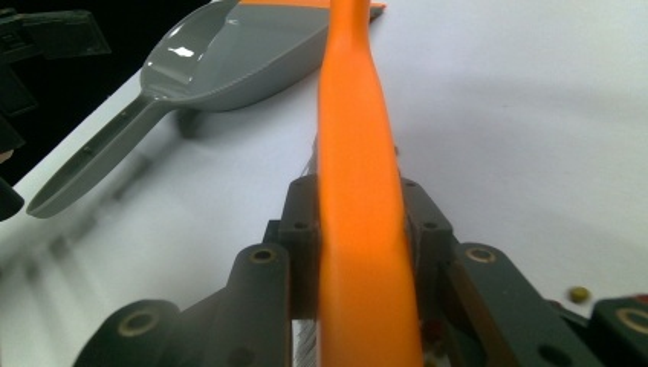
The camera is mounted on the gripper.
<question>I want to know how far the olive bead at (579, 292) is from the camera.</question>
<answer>10.1 cm.</answer>
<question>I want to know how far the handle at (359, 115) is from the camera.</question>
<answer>8.6 cm.</answer>
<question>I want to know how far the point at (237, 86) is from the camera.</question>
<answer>20.1 cm.</answer>
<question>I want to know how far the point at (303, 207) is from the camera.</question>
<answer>8.6 cm.</answer>
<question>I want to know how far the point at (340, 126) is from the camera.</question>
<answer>8.5 cm.</answer>
